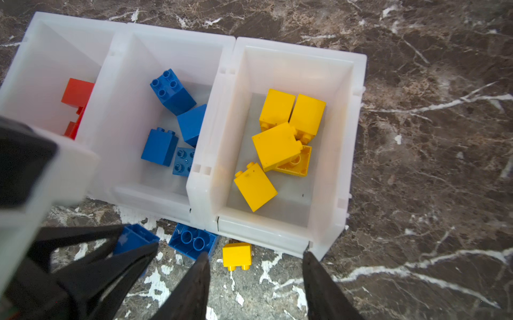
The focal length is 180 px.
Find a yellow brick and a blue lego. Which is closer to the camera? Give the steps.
Yellow brick: pixel (257, 189), depth: about 19.0 cm
Blue lego: pixel (175, 98), depth: about 21.6 cm
Depths: 19.0 < 21.6
Answer: yellow brick
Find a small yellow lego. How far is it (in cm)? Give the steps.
Position in the image: (309, 109)
Endpoints: (291, 115), (319, 124)
Size in pixels = sqrt((319 - 291)^2 + (124 - 115)^2) = 29 px
Actual size: about 3.2 cm
Depth = focal length * actual size / size in pixels = 180 * 3.2 / 29 = 19.9 cm
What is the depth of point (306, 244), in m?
0.169
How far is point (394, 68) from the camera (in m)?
0.235
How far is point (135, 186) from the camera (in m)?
0.215
